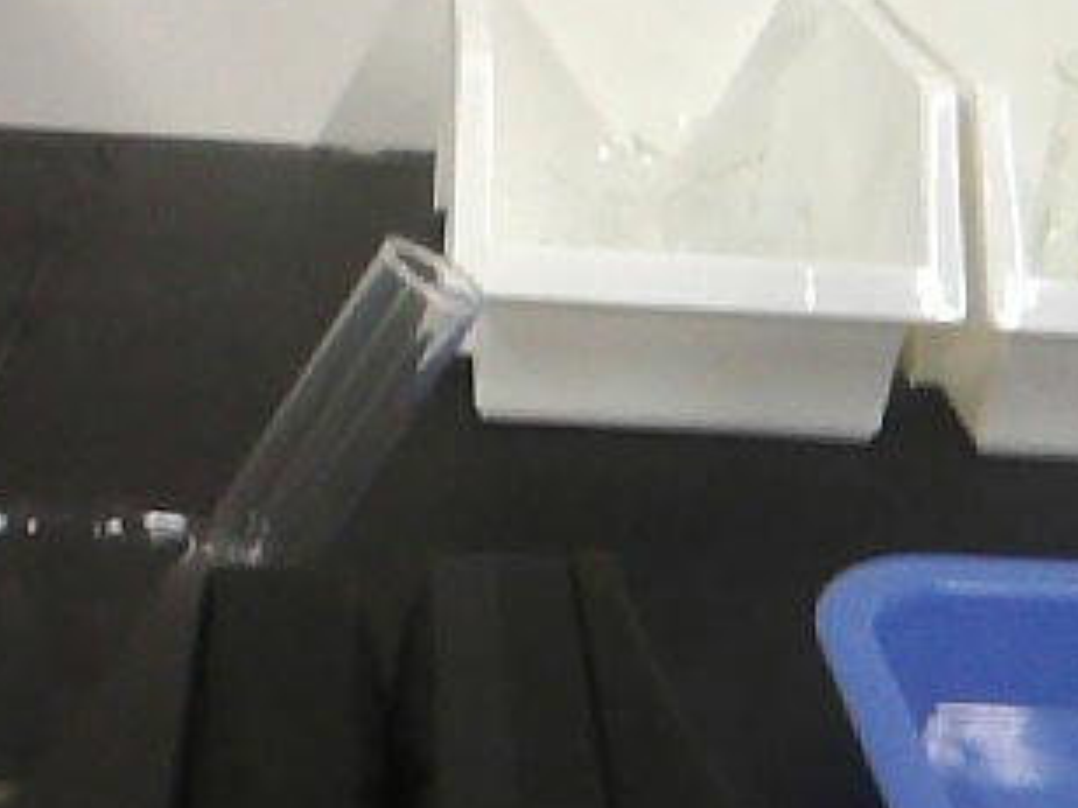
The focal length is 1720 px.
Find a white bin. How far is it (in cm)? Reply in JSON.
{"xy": [701, 159], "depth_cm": 70.9}
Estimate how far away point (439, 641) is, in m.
0.097
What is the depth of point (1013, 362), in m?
0.527
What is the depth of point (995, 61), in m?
0.702
